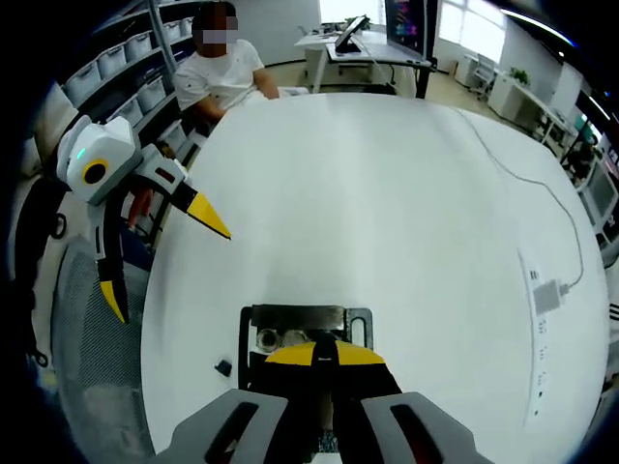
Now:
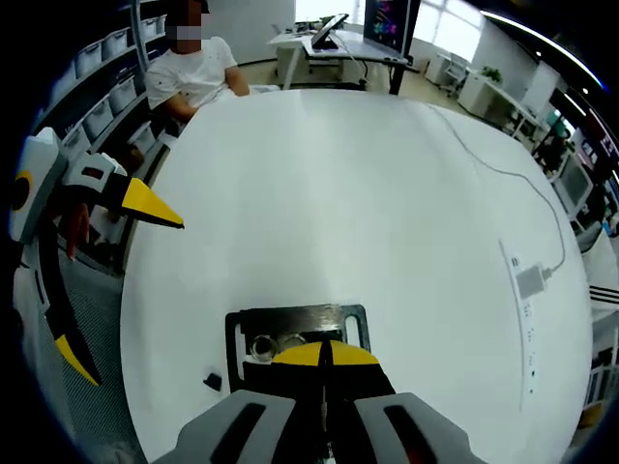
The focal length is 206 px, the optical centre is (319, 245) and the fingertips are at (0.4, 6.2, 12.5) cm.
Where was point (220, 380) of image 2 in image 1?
[230, 367]
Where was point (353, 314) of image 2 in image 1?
[360, 317]
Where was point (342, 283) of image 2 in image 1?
[355, 286]
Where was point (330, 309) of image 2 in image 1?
[336, 310]
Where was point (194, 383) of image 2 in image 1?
[206, 368]
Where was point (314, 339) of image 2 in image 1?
[316, 338]
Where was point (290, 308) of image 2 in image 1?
[298, 307]
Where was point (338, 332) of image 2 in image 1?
[342, 332]
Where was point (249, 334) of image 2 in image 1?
[259, 328]
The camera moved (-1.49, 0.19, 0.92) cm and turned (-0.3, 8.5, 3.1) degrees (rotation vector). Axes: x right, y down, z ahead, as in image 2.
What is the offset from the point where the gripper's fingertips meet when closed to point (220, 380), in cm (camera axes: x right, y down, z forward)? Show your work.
In image 1: (230, 367)
Lens distortion: too large to triangulate
Depth ≈ 15.1 cm
Right of the camera ≈ -9.6 cm
Down from the camera ≈ 13.1 cm
Offset = (right, down, depth) - fingertips = (-9.6, 13.1, 15.1) - (0.4, 6.2, 12.5) = (-10.0, 6.9, 2.6) cm
Between the fingers? no
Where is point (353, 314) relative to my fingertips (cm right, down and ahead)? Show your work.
In image 1: (360, 317)
Lens distortion: too large to triangulate
Depth ≈ 18.5 cm
Right of the camera ≈ 3.2 cm
Down from the camera ≈ 6.5 cm
Offset = (right, down, depth) - fingertips = (3.2, 6.5, 18.5) - (0.4, 6.2, 12.5) = (2.8, 0.3, 6.0) cm
Between the fingers? no
